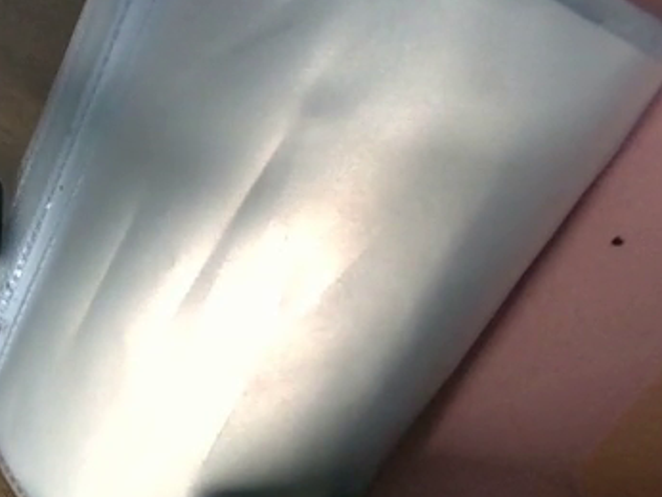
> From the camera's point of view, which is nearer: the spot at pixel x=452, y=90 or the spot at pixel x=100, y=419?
The spot at pixel x=452, y=90 sits closer.
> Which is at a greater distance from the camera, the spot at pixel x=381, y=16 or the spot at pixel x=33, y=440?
The spot at pixel x=33, y=440 is more distant.
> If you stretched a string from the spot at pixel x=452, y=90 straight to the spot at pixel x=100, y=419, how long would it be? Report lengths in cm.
Looks like 6 centimeters.
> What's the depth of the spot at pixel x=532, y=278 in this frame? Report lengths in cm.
It's 8 centimeters away.
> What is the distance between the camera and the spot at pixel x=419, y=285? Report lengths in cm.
8 centimeters or so.
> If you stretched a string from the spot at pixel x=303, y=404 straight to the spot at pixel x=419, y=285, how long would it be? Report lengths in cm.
2 centimeters
